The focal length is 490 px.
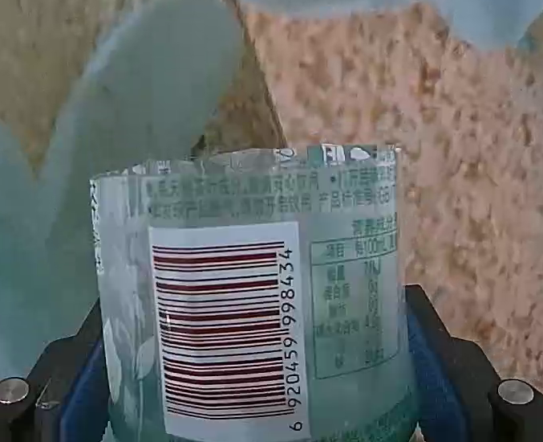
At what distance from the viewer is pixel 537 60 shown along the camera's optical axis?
0.193 m

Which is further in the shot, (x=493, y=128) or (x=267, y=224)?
(x=493, y=128)

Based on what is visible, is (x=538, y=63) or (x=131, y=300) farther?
(x=538, y=63)

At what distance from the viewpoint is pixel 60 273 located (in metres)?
0.159

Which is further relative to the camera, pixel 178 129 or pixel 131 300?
pixel 178 129

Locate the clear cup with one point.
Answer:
(257, 358)

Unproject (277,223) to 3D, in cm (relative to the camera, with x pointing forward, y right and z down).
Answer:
(6.5, 0.1, 0.0)

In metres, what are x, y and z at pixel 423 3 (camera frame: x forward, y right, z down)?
(0.178, 0.062, -0.086)

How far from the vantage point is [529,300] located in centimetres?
20.1

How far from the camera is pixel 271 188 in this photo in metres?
0.065

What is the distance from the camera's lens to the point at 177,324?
0.067 m

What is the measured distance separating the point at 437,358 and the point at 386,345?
17mm

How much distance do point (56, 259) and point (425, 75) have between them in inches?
6.04

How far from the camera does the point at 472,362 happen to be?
0.084 m

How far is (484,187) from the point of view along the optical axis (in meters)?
0.191

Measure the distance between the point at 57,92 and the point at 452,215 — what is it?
0.156m

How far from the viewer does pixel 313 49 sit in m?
0.170

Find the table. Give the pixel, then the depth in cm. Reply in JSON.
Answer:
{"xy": [480, 149], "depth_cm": 18.9}
